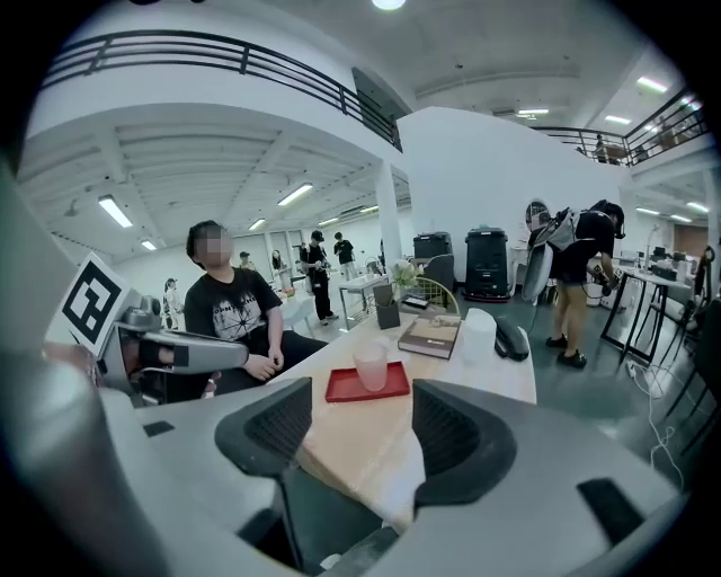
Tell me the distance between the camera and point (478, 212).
240 centimeters
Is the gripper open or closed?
The gripper is open.
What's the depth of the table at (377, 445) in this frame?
24 centimeters
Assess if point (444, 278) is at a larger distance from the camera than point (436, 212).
no
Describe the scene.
A wrist or gripper camera looks over a light table in a large white room with a balcony. On the table are a translucent cup on a red tray, a book-like box and a dark holder, among other things. A person in a black T-shirt sits to the left, and other people stand in the background.
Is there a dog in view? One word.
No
